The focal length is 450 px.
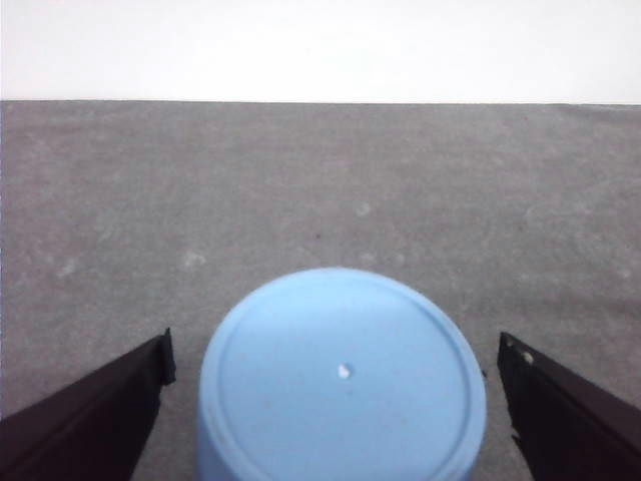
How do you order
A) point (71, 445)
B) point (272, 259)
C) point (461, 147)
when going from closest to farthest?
1. point (71, 445)
2. point (272, 259)
3. point (461, 147)

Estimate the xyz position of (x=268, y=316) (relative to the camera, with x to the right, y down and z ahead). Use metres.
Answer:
(-0.014, 0.017, 0.100)

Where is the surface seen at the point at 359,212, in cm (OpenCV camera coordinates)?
(1.7, -1.8, 30.7)

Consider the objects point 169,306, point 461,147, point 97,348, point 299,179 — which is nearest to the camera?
point 97,348

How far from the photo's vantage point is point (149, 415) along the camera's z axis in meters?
0.11

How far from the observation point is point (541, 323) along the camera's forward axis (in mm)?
247

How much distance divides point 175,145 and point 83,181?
0.07 m

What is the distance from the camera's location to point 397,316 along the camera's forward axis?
10.3 centimetres

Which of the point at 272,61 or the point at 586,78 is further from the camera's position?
the point at 586,78

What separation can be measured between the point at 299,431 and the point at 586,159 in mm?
382

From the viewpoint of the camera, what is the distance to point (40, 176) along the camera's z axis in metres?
0.31

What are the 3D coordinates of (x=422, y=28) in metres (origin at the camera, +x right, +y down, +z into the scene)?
(0.076, -0.182, 0.393)

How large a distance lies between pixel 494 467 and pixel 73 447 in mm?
165

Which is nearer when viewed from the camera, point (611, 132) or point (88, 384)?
point (88, 384)

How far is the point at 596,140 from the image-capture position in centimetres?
40.7

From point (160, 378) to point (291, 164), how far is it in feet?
0.82

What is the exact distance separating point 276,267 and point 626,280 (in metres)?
0.21

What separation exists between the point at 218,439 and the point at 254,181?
0.26 m

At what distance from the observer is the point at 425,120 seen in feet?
1.35

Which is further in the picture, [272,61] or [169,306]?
[272,61]

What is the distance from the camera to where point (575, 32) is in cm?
41.2

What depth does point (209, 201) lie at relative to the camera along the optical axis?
0.30 meters

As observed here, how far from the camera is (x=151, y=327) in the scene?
0.744 feet
